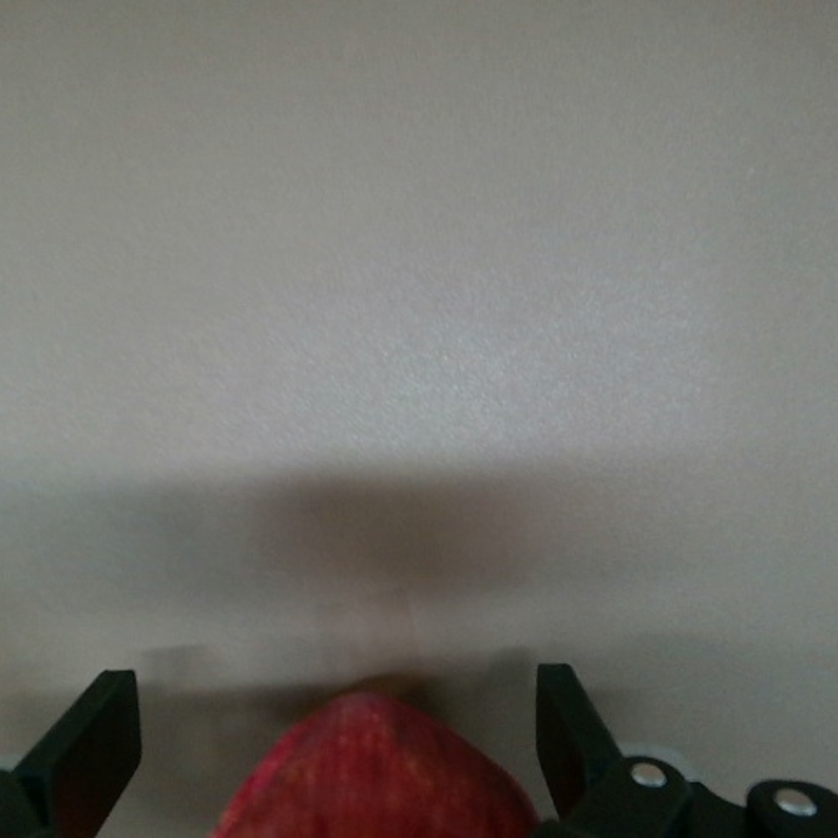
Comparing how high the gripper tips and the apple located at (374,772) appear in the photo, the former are higher.
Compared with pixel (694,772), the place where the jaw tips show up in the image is higher.
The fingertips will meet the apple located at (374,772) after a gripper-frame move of 1 cm right, 0 cm down and 4 cm back.
